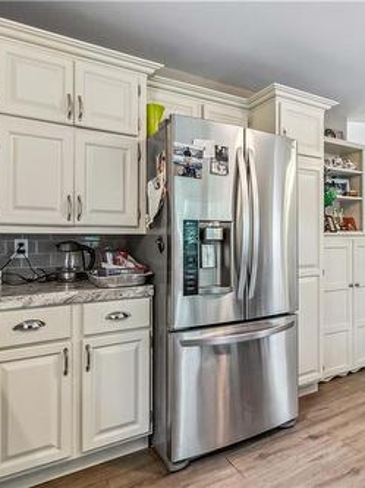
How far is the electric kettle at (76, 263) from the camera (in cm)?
221.3
